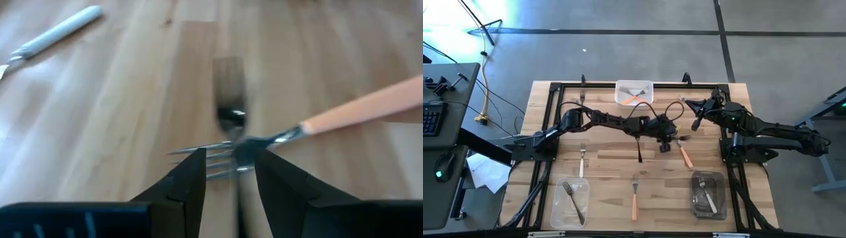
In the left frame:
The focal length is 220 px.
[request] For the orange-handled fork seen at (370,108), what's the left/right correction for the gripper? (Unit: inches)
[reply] Right by 3.8 inches.
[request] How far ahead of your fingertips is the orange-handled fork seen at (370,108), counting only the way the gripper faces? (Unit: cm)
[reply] Approximately 4.1 centimetres.
